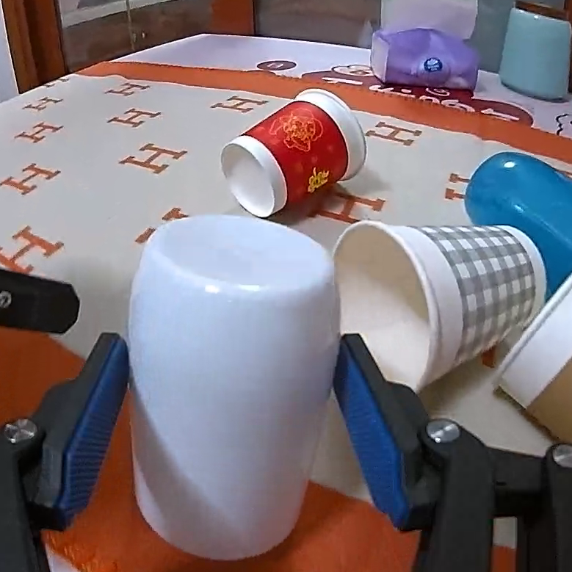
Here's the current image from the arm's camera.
Would a depth camera at this viewpoint give the plain white cup at (234,302) a greater depth reading than the blue tumbler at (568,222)?
A: no B: yes
A
Suppose an object were set at the exact midpoint of the plain white cup at (234,302) and the blue tumbler. Would it show up left of the plain white cup at (234,302) in the image?
A: no B: yes
A
Hooking the blue tumbler and towing it leftward across the picture would take it which way, toward the centre or away from the centre?
A: away from the centre B: toward the centre
B
